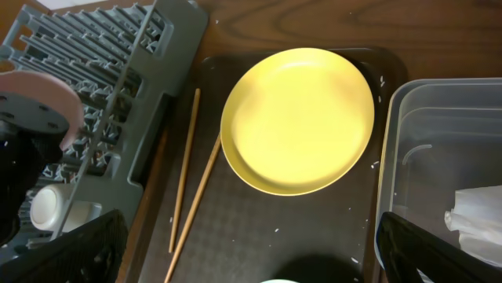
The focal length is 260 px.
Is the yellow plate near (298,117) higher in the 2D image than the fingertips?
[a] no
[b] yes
b
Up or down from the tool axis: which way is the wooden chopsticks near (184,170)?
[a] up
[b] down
b
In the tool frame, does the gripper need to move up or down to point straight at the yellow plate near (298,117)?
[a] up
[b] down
b
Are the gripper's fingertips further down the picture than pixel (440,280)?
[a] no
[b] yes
a
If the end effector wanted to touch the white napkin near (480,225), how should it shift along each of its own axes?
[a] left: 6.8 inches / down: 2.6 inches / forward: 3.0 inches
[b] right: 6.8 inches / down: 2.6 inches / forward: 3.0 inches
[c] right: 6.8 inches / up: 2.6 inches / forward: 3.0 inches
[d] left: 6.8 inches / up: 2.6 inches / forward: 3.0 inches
b
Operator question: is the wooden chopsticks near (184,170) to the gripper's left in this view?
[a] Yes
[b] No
a
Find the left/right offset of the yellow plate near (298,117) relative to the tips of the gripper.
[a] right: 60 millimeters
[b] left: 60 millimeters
a
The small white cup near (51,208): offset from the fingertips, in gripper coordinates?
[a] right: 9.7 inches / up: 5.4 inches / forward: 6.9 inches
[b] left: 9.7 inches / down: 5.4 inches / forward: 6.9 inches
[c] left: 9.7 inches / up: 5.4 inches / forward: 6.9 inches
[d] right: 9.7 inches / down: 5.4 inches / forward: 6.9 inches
b
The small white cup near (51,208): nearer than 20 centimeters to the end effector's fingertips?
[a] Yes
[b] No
b
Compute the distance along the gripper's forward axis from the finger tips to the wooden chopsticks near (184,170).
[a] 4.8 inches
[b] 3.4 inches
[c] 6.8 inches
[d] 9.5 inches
d
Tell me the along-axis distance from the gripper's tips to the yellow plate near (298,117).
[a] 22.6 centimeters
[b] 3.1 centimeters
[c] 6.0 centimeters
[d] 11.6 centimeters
a
